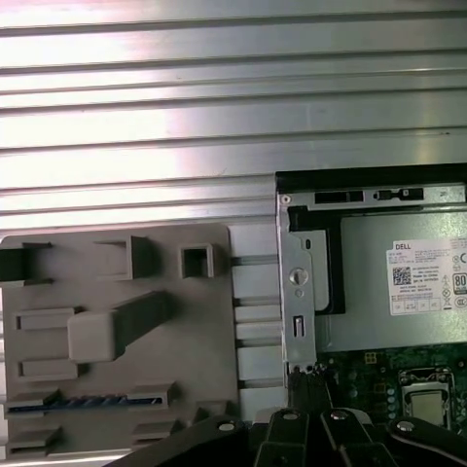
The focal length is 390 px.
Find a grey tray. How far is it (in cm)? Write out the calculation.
Pixel: (207, 332)
Edges: (4, 348), (235, 333)
Size in the image = √((235 - 4)² + (348 - 333)²) = 231 px
True size ≈ 22.0 cm
Distance = focal length × true size / size in the image = 390 × 22.0 / 231 = 37.1 cm
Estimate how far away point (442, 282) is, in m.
0.221
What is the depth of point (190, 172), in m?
0.378
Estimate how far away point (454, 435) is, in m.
0.100
